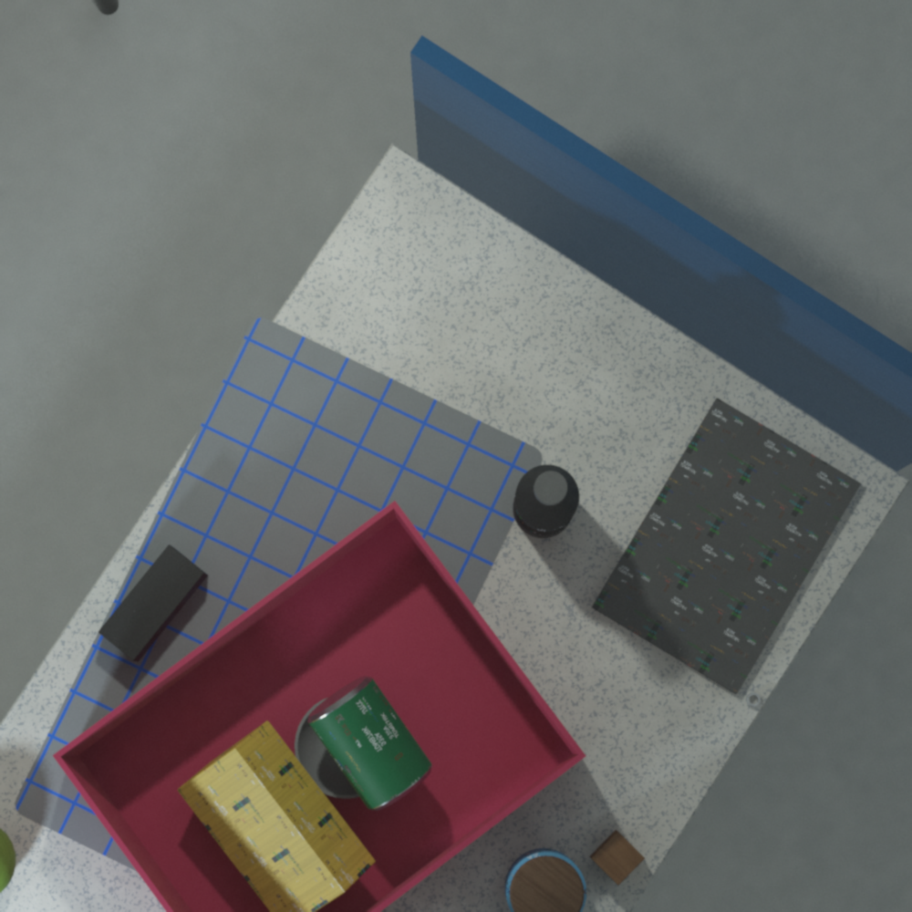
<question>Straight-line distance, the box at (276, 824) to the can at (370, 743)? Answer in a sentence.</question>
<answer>The distance separating the box at (276, 824) and the can at (370, 743) is roughly 0.12 m.</answer>
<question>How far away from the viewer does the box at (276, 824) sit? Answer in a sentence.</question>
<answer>The distance from the camera to the box at (276, 824) comes out to 2.54 m.</answer>
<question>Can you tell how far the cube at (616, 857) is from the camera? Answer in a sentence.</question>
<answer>From where the picture was taken, the cube at (616, 857) is about 2.60 m away.</answer>
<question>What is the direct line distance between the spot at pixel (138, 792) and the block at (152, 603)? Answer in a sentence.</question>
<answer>In the real scene, the spot at pixel (138, 792) and the block at (152, 603) are separated by 0.19 m, point to point.</answer>
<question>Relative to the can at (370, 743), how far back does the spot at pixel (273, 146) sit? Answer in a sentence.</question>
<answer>Depth-wise, the spot at pixel (273, 146) exceeds the can at (370, 743) by 0.95 m.</answer>
